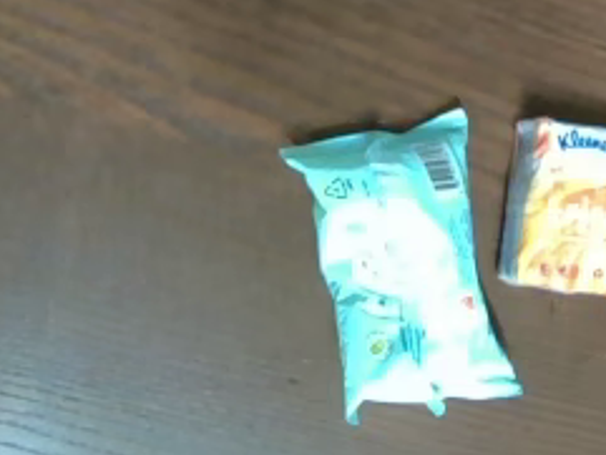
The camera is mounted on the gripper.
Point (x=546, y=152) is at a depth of 13.6 inches.
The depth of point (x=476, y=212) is 14.8 inches.
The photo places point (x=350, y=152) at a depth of 13.7 inches.
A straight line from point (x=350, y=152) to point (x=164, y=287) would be 3.9 inches long.
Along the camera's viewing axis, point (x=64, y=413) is 13.7 inches out.
